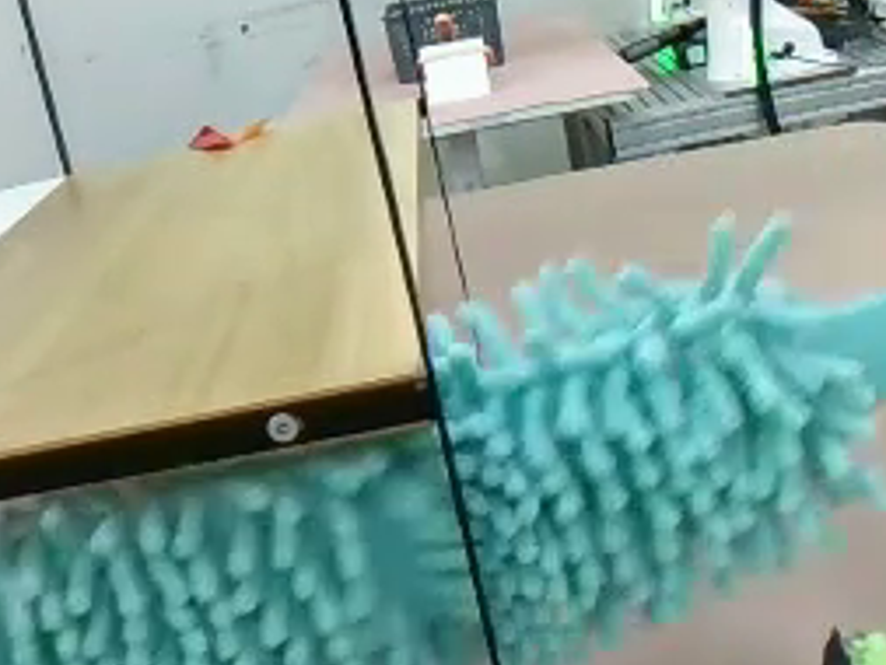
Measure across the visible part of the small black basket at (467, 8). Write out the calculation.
Real size ≈ 19.7 cm
Opposite edges: (389, 45), (499, 23)
Size in the image = √((499 - 389)² + (45 - 23)²) = 112 px
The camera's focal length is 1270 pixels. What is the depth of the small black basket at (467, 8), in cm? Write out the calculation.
Depth = focal length · real size / size in the image = 1270 · 19.7 / 112 = 223.4 cm
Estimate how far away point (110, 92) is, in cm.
352.9
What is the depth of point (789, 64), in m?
1.986
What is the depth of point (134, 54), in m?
3.506
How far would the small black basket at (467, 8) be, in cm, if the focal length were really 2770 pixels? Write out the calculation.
Depth = focal length · real size / size in the image = 2770 · 19.7 / 112 = 487.2 cm
